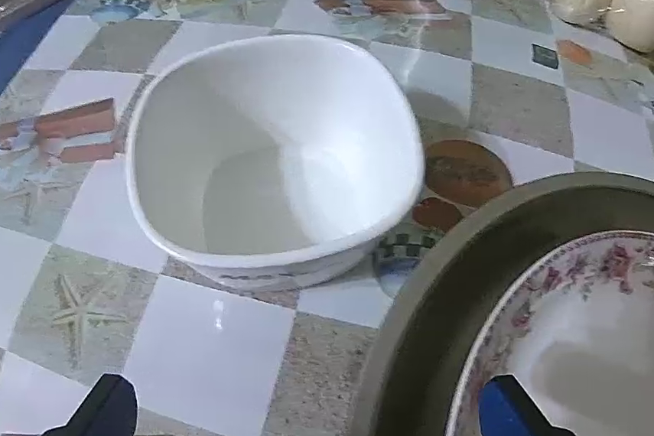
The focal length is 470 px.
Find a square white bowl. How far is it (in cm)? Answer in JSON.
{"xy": [275, 156], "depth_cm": 23.8}
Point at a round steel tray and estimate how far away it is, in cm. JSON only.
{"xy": [406, 340], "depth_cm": 13.9}
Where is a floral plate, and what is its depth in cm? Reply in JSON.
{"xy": [636, 340], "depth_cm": 16.3}
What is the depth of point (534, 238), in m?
0.157
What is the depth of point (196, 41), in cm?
28.6
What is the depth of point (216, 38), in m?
0.286
